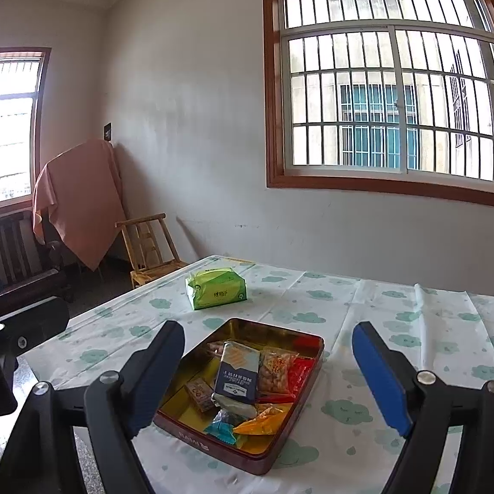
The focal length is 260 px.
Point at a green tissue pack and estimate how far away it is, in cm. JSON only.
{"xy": [216, 286], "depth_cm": 60.5}
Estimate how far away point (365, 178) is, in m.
1.26
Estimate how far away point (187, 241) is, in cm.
194.9
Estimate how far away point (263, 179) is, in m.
1.53
